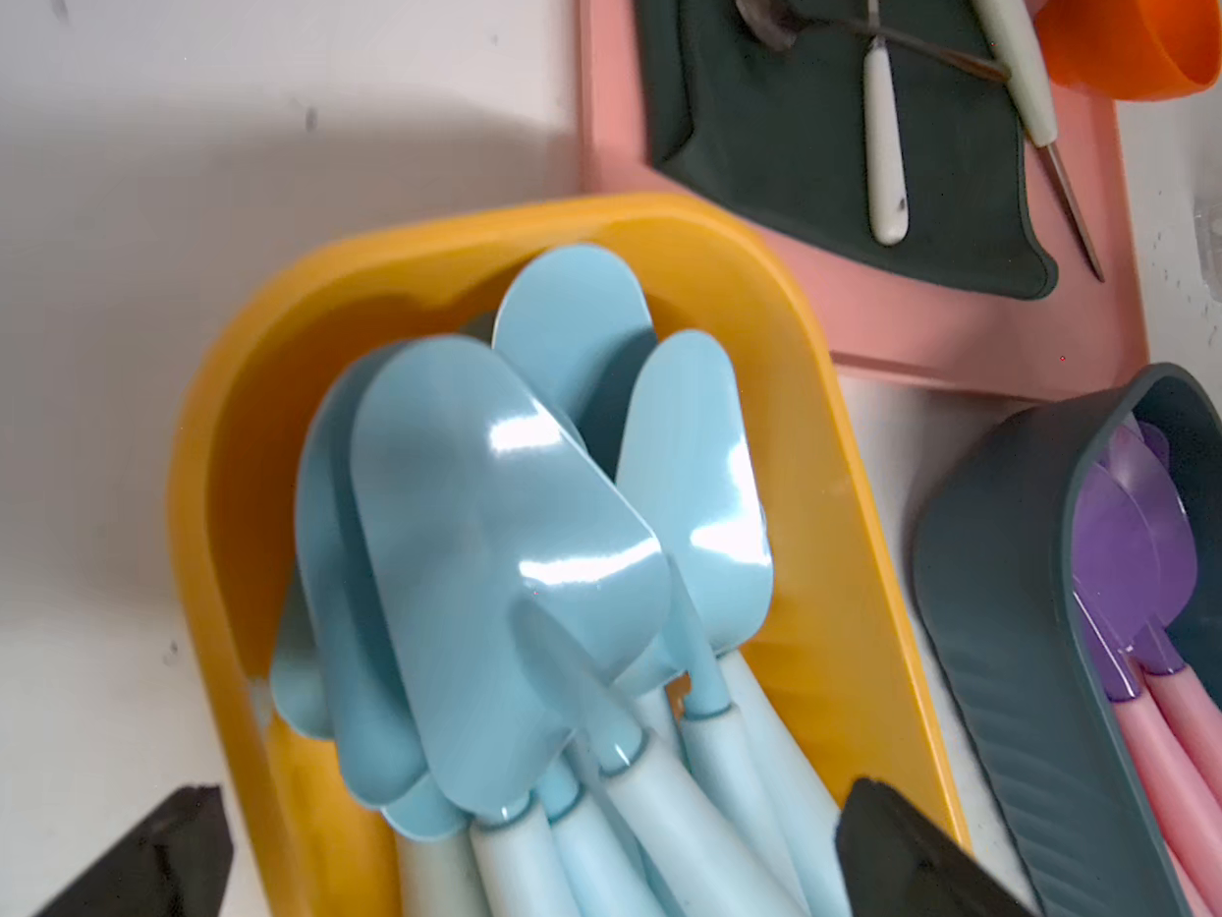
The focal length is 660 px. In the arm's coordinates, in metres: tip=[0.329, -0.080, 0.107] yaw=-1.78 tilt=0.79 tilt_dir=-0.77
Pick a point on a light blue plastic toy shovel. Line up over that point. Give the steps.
Light blue plastic toy shovel: at (523, 576)
Where the gripper would land: (435, 742)
Offset right in the picture ≈ 0.015 m
Offset up in the picture ≈ 0.030 m
Picture right, in the arm's axes = (cos(yaw), sin(yaw)) = (cos(-1.78), sin(-1.78)) = (-0.208, -0.978)
Picture up, in the arm's axes = (-sin(yaw), cos(yaw)) = (0.978, -0.208)
Move = offset right × picture right + offset up × picture up = 0.015 × (-0.208, -0.978) + 0.030 × (0.978, -0.208) = (0.026, -0.021) m
Target = tip + move = (0.329, -0.080) + (0.026, -0.021) = (0.355, -0.101) m
Length of the move = √(0.026² + (-0.021)²) = 0.033 m
Lined up to begin with (within 0.02 m)? 0.033 ≥ 0.02, so no
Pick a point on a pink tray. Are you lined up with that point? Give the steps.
Pink tray: at (1060, 346)
Where the gripper would land: (435, 742)
Offset right in the picture ≈ 0.374 m
Offset up in the picture ≈ 0.140 m
Picture right, in the arm's axes = (cos(yaw), sin(yaw)) = (cos(-1.78), sin(-1.78)) = (-0.208, -0.978)
Picture up, in the arm's axes = (-sin(yaw), cos(yaw)) = (0.978, -0.208)
Move = offset right × picture right + offset up × picture up = 0.374 × (-0.208, -0.978) + 0.140 × (0.978, -0.208) = (0.059, -0.395) m
Target = tip + move = (0.329, -0.080) + (0.059, -0.395) = (0.388, -0.475) m
Length of the move = √(0.059² + (-0.395)²) = 0.399 m
Lined up (within 0.02 m)? 0.399 ≥ 0.02, so no
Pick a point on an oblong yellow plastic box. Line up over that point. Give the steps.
Oblong yellow plastic box: at (392, 285)
Where the gripper would land: (435, 742)
Offset right in the picture ≈ -0.012 m
Offset up in the picture ≈ 0.085 m
Picture right, in the arm's axes = (cos(yaw), sin(yaw)) = (cos(-1.78), sin(-1.78)) = (-0.208, -0.978)
Picture up, in the arm's axes = (-sin(yaw), cos(yaw)) = (0.978, -0.208)
Move = offset right × picture right + offset up × picture up = -0.012 × (-0.208, -0.978) + 0.085 × (0.978, -0.208) = (0.086, -0.006) m
Target = tip + move = (0.329, -0.080) + (0.086, -0.006) = (0.415, -0.086) m
Length of the move = √(0.086² + (-0.006)²) = 0.086 m
Lined up to begin with (within 0.02 m)? 0.086 ≥ 0.02, so no
